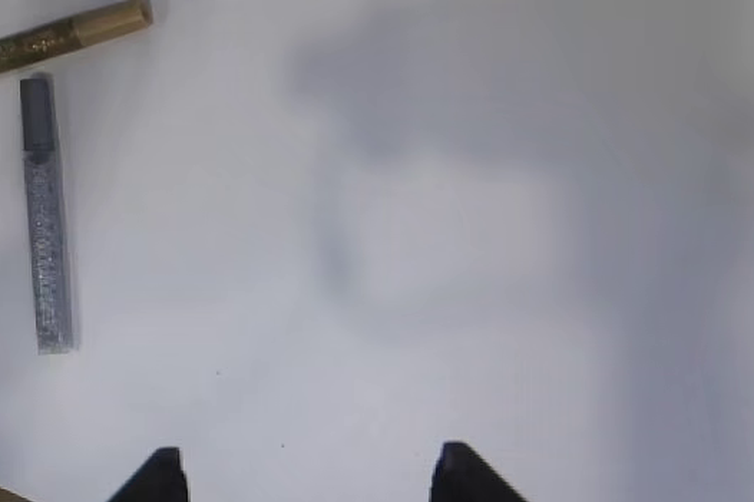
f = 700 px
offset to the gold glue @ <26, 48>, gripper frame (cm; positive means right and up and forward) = [-12.4, 5.1, 25.5]
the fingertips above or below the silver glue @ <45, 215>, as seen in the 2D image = below
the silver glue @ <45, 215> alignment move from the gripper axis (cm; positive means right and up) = [-12.0, -2.3]
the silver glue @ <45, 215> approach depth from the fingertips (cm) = 23.3
